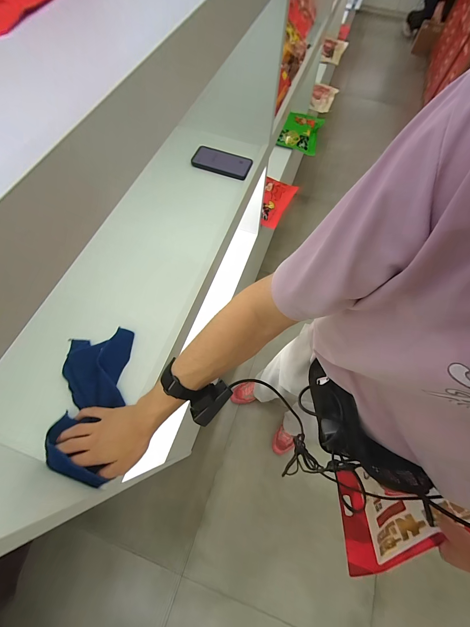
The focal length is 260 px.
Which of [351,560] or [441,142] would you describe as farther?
[351,560]

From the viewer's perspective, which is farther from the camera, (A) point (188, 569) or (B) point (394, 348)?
(A) point (188, 569)

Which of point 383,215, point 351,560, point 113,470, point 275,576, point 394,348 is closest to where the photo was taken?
point 383,215

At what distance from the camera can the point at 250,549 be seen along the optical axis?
3.742 ft

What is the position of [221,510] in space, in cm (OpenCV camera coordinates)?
(-5.9, 88.9, 120.1)

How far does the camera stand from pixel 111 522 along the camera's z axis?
1143mm

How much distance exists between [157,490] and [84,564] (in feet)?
1.19

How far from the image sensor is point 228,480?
1239 millimetres

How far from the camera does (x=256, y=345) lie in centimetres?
34.7

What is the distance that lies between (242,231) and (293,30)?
0.74 metres

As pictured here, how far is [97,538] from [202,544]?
17.20 inches

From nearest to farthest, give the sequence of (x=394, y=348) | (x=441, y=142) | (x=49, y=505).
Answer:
1. (x=441, y=142)
2. (x=394, y=348)
3. (x=49, y=505)

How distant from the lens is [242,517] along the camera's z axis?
1.19 metres

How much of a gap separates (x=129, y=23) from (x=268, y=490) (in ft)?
6.04

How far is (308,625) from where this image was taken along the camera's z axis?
1.05 metres

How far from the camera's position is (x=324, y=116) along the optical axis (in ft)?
4.56

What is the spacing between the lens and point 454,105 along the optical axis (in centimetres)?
13.9

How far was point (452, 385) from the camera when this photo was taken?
0.20m

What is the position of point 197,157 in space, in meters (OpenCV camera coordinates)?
(-0.103, -0.443, 0.734)

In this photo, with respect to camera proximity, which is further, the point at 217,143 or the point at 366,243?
the point at 217,143

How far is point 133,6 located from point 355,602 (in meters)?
2.28

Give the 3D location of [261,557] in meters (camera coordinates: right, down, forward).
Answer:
(0.118, 1.039, 1.128)

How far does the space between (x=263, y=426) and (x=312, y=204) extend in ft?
5.00
